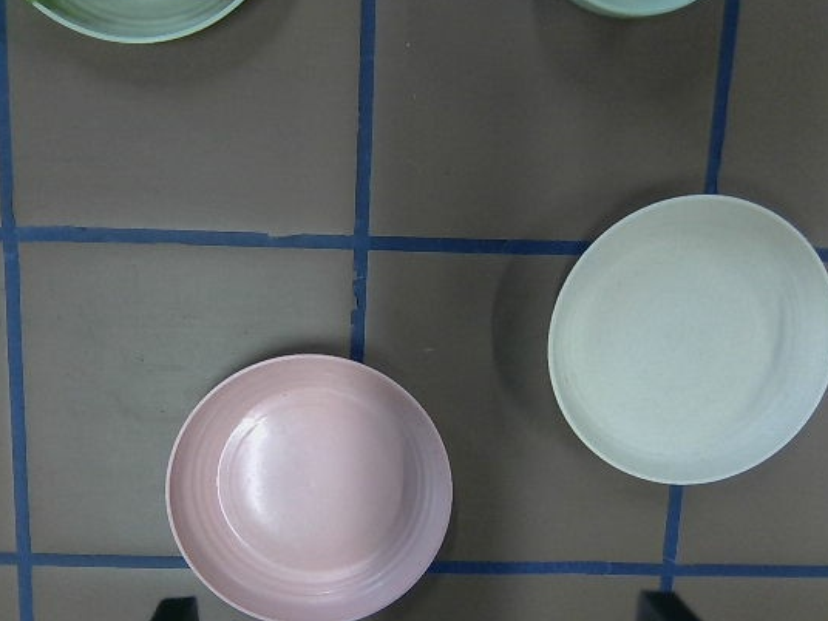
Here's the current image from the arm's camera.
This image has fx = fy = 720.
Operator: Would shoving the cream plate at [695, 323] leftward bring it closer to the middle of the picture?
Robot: Yes
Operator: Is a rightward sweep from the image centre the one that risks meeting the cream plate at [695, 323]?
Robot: Yes
